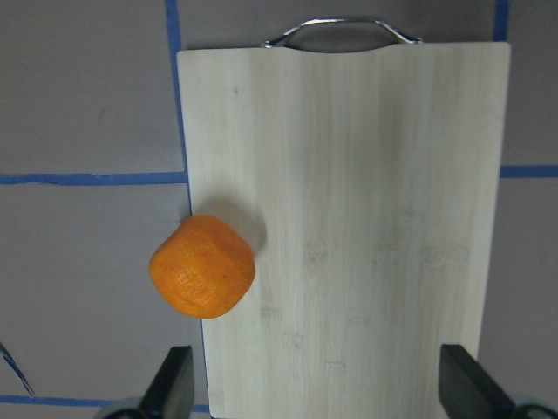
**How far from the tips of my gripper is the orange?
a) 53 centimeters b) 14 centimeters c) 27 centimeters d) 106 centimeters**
b

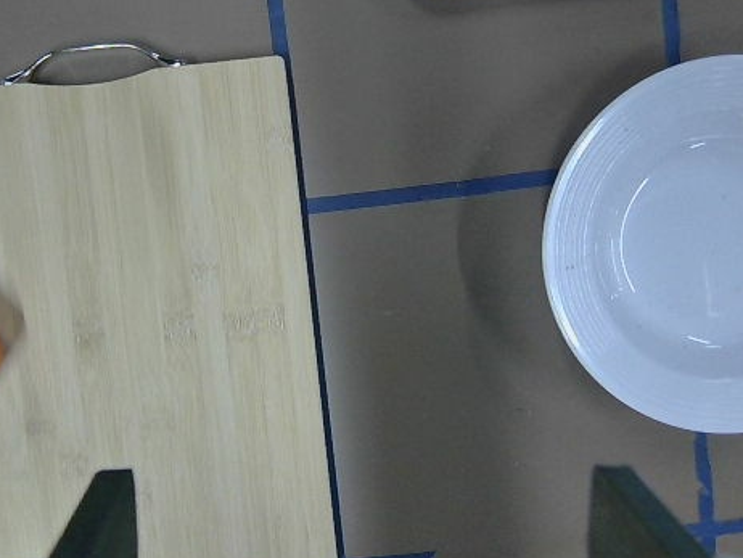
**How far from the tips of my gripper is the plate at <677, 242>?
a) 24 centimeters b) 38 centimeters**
b

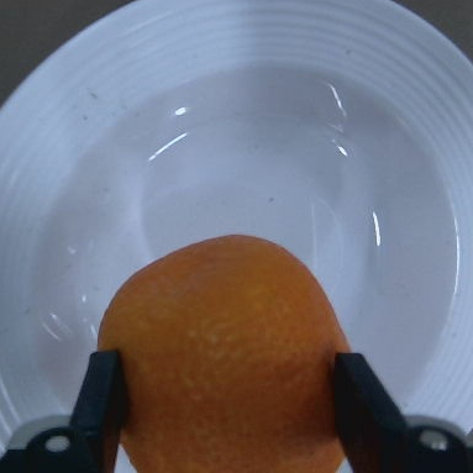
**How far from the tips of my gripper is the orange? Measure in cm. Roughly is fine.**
2 centimeters

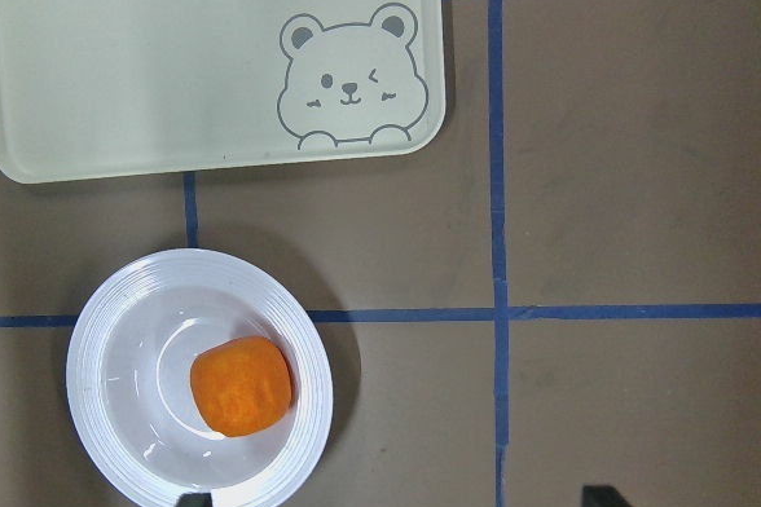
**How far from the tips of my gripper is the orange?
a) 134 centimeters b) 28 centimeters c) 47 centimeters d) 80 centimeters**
b

